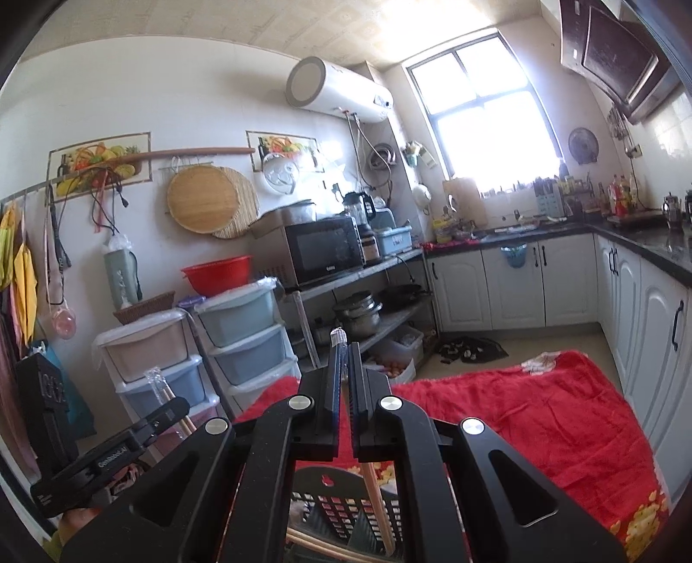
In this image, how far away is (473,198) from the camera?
6.446ft

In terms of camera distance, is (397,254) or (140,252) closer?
(140,252)

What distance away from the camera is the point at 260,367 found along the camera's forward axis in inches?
36.97

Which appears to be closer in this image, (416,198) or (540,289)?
(540,289)

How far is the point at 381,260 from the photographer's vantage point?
1.513 m

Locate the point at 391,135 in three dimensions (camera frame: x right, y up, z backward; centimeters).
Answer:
(41.2, 128.0, -199.9)

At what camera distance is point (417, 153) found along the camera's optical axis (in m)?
2.086

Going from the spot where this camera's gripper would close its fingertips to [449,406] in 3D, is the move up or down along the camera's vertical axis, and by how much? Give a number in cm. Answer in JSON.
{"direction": "down", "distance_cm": 18.5}

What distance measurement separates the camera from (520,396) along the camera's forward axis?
0.361m

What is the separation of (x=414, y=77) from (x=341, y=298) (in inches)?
93.63

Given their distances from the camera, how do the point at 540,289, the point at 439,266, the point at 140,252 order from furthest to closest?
the point at 439,266
the point at 540,289
the point at 140,252

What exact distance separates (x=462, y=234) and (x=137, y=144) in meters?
2.202

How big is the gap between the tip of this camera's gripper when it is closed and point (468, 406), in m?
0.401

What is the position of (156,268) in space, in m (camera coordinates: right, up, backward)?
(-0.810, 0.071, -0.941)

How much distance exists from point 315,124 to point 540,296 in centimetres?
199.7

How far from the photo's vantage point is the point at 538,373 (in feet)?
1.340

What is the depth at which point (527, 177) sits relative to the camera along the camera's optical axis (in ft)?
5.482

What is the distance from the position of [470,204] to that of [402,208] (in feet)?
1.946

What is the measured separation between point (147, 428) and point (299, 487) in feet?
0.514

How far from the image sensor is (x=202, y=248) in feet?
3.642

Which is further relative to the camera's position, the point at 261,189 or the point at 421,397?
the point at 261,189

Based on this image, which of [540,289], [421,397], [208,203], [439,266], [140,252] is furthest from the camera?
[439,266]

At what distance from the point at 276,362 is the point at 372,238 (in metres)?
0.841

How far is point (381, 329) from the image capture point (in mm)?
1440

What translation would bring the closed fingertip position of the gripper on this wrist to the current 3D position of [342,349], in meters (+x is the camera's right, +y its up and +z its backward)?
(-0.002, 0.007, 0.010)

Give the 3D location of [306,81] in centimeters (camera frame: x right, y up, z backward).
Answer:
(-24.7, 136.6, -138.9)

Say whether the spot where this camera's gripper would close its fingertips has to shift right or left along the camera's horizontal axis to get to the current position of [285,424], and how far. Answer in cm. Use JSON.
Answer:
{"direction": "left", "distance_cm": 1.8}
